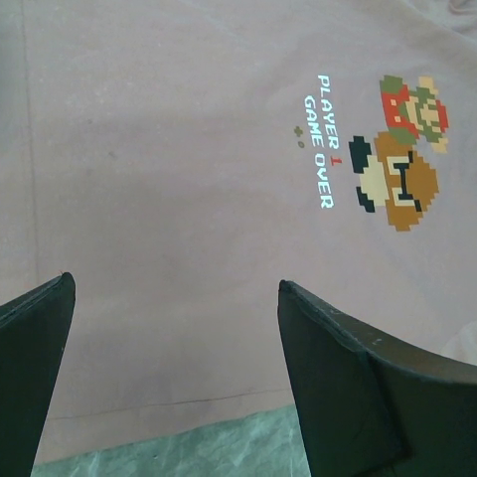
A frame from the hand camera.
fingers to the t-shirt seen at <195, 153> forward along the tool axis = 19.5 cm.
